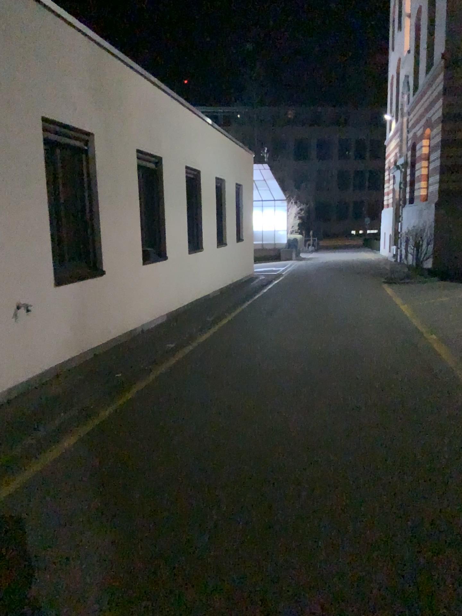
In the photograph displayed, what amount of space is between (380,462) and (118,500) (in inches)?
67.8

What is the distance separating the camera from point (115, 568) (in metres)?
2.42

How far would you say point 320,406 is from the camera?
14.9ft

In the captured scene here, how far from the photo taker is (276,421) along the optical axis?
4258 millimetres

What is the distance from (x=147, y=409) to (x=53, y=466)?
1244 millimetres

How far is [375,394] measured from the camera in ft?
15.7

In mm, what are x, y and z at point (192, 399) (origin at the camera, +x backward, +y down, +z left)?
(-4895, 939, 359)

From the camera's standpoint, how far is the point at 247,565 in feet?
7.85

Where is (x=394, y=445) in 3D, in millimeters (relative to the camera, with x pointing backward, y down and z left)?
(-3697, 1040, -1189)

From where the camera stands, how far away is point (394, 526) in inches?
105

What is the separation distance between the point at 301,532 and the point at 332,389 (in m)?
2.44

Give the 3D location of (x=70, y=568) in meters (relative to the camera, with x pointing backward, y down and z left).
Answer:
(-2.43, 1.27, 0.76)

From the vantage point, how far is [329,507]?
2.88 m

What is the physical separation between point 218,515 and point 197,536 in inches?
9.1

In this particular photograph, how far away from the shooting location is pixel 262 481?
3225 millimetres

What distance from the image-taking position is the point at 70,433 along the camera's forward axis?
13.6 ft
